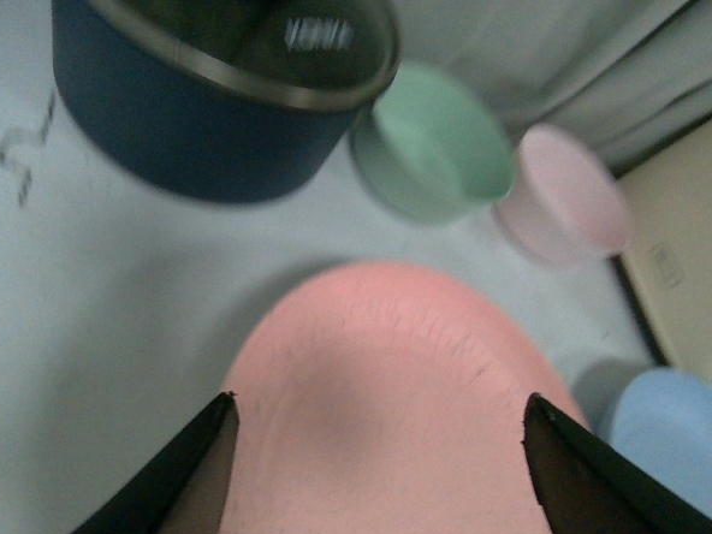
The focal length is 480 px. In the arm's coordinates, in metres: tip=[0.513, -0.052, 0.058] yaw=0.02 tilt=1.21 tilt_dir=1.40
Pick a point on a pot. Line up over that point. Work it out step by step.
Pot: at (213, 108)
Going straight down, the gripper lands at: (202, 510)
Offset right in the picture ≈ -0.041 m, after correcting for the viewing angle (in raw pixels, the point is right of the landing spot)
Offset up in the picture ≈ 0.130 m
Picture right, in the arm's axes = (cos(yaw), sin(yaw)) = (cos(0.02), sin(0.02)) = (1.000, 0.020)
Picture up, in the arm's axes = (-sin(yaw), cos(yaw)) = (-0.020, 1.000)
Move = offset right · picture right + offset up · picture up = -0.041 · (1.000, 0.020) + 0.130 · (-0.020, 1.000) = (-0.044, 0.129) m
Target = tip + move = (0.513, -0.052) + (-0.044, 0.129) = (0.469, 0.077) m
Length of the move = √((-0.044)² + 0.129²) = 0.136 m
Lined up to begin with (within 0.02 m)? 0.136 ≥ 0.02, so no
